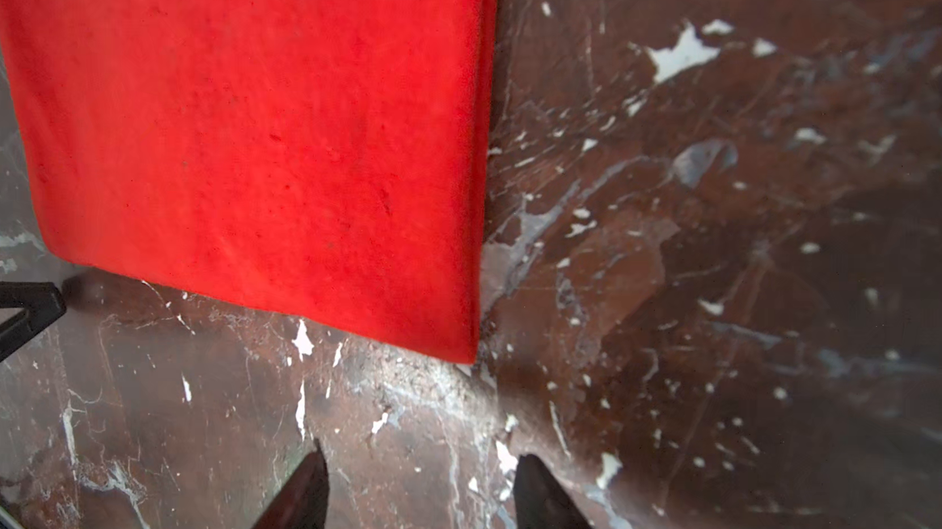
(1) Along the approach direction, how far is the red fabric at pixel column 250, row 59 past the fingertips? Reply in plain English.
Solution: The forward distance from the fingertips along the gripper's axis to the red fabric at pixel column 250, row 59 is 8.3 cm.
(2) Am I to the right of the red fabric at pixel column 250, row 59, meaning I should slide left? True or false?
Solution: true
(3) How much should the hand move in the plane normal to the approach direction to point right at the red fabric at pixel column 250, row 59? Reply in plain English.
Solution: The alignment correction needed for the red fabric at pixel column 250, row 59 in the gripper's frame is 5.5 cm left and 8.4 cm up.
